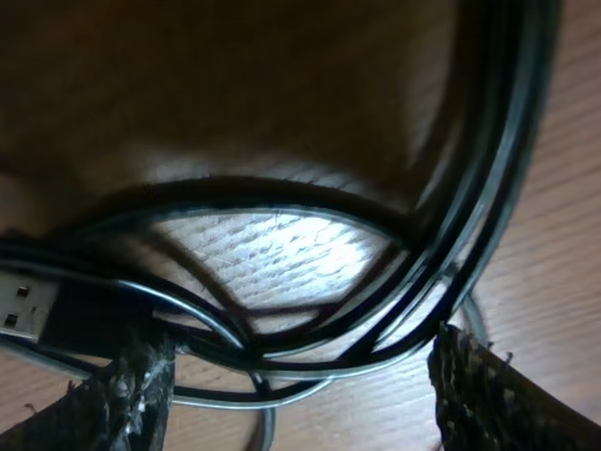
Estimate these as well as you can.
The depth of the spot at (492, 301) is 11.4 centimeters.
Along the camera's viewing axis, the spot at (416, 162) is 8.7 centimeters out.
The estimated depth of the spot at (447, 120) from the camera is 8.3 centimeters.
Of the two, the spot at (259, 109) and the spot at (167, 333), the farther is the spot at (167, 333).
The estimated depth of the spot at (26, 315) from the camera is 9.0 centimeters.
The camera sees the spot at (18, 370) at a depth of 11.3 centimeters.
